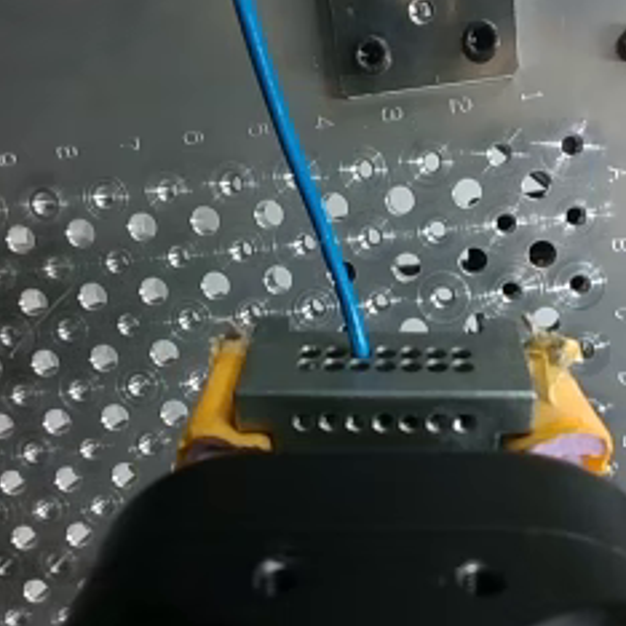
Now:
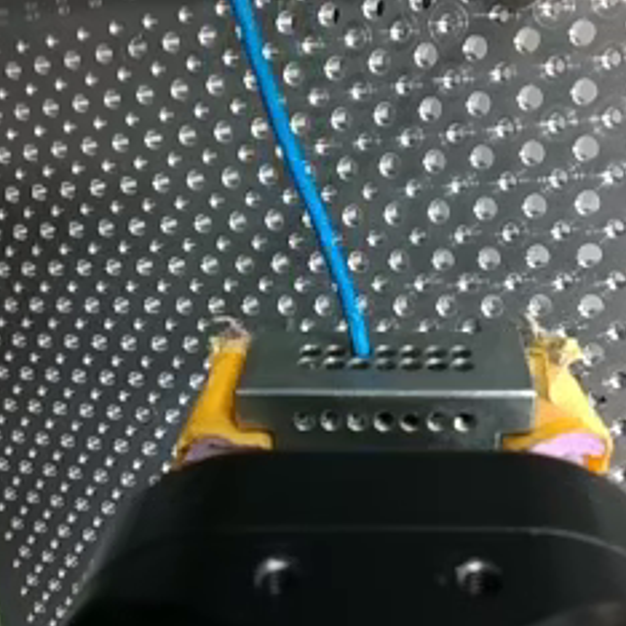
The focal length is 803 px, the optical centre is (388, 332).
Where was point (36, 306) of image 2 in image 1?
out of view
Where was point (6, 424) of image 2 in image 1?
out of view
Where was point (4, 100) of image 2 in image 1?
out of view
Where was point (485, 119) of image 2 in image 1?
out of view
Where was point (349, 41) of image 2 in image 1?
out of view
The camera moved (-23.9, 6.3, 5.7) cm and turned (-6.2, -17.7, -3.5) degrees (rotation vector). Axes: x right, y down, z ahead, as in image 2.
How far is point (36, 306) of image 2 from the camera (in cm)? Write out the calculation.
In image 1: out of view, so can't triangulate
Depth by eye ≈ 45.0 cm
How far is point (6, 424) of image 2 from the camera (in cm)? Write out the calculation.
In image 1: out of view, so can't triangulate
Depth by eye ≈ 48.6 cm
